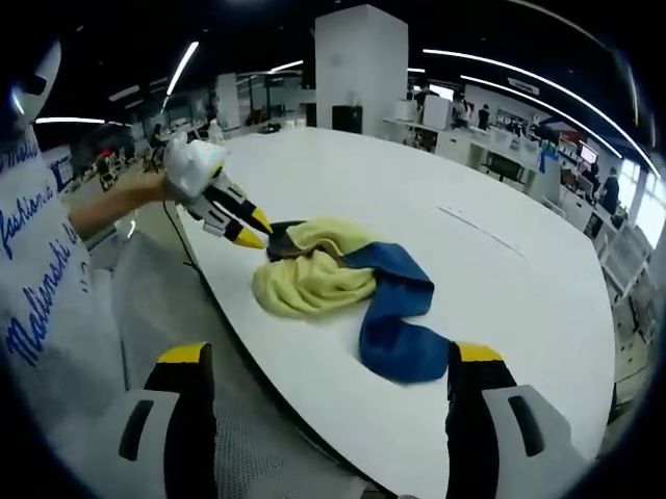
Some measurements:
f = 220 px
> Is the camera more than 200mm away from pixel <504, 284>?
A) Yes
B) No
A
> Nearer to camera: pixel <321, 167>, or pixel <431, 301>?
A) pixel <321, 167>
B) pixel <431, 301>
B
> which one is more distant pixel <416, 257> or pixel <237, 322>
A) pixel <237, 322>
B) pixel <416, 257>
B
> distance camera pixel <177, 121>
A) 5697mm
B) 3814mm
B
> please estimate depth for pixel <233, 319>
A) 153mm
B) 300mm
B
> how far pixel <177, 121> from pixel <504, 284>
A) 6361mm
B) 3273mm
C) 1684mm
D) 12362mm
A
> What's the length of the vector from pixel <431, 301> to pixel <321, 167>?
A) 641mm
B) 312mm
A
